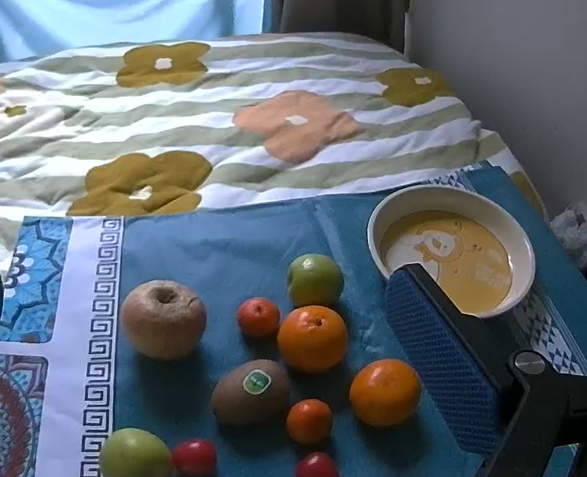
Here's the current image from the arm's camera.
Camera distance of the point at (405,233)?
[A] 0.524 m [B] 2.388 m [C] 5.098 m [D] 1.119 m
[A]
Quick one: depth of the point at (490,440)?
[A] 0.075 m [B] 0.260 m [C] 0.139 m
[A]
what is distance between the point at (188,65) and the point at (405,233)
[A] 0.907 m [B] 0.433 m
[A]
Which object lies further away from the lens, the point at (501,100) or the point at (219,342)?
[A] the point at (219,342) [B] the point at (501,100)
[B]
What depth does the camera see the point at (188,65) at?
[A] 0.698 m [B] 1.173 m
[B]
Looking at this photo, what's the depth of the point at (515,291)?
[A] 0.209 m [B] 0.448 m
[B]
